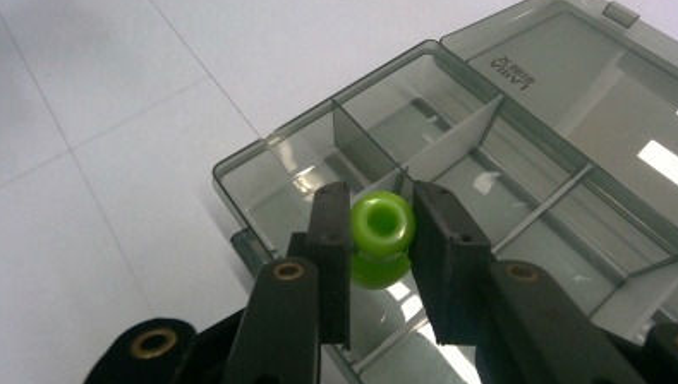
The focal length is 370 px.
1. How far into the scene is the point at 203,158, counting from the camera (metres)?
Approximately 0.212 metres.
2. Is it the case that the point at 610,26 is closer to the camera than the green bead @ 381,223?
No
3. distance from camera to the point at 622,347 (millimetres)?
Roughly 61 millimetres.
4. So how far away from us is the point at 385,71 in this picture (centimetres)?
About 18.5 centimetres from the camera.
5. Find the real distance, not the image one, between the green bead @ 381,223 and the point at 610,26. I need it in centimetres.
Approximately 25.4 centimetres.
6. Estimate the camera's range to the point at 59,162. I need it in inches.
It's about 8.5 inches away.
